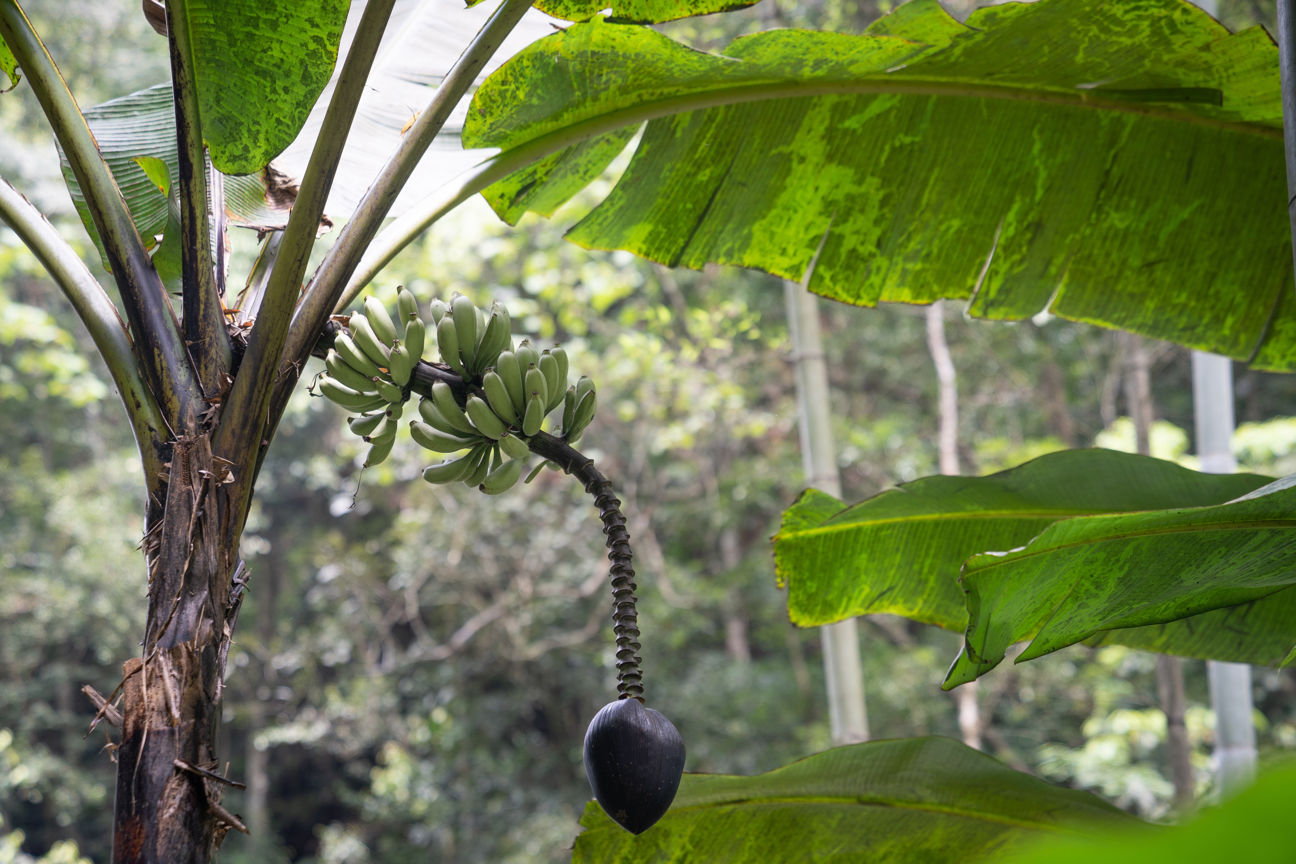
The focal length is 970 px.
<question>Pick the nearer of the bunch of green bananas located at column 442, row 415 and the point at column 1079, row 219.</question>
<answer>the bunch of green bananas located at column 442, row 415</answer>
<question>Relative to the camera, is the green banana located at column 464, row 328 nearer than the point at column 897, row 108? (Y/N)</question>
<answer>Y</answer>
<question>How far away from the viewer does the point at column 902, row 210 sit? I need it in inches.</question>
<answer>approximately 77.1 inches</answer>
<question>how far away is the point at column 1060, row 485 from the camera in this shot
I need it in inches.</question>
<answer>approximately 69.8 inches</answer>
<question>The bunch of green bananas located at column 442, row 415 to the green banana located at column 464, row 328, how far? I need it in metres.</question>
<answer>approximately 0.128 metres</answer>
